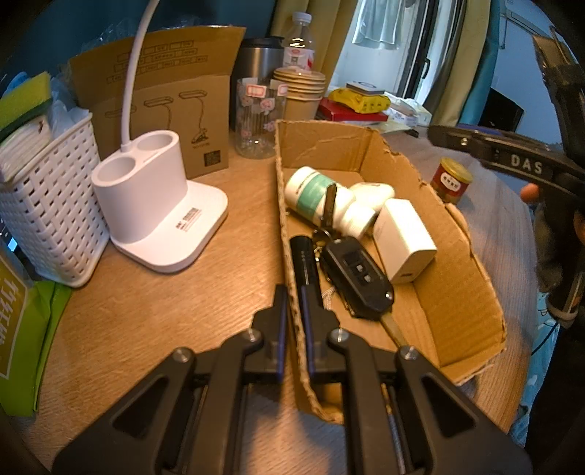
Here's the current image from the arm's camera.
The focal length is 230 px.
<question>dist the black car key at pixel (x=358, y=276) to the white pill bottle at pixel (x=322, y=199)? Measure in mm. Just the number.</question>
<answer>70</answer>
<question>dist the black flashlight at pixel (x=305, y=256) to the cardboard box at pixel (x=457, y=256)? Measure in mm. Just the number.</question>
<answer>114</answer>
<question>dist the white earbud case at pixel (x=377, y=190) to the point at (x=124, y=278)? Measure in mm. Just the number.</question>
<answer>241</answer>
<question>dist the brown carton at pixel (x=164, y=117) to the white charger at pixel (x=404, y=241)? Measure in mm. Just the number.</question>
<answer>242</answer>
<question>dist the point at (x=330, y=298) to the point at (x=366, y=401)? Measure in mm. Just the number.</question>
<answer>110</answer>
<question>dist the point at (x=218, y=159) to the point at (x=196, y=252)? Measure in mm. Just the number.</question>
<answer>135</answer>
